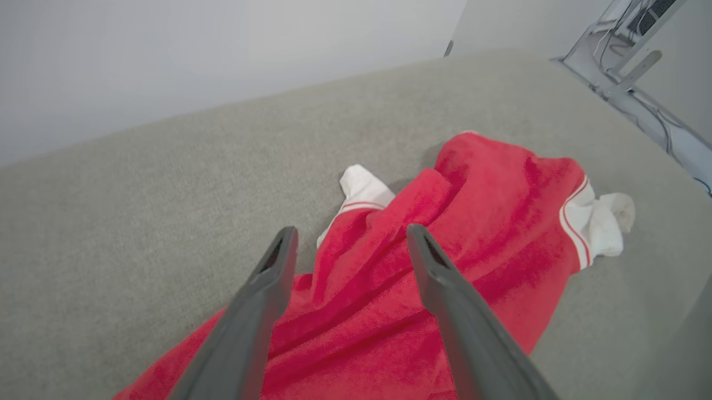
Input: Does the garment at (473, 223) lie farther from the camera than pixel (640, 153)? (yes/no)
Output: No
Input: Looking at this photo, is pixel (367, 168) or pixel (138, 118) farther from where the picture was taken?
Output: Pixel (138, 118)
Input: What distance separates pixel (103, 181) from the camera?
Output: 25.0 cm
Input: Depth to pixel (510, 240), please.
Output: 23.8 cm
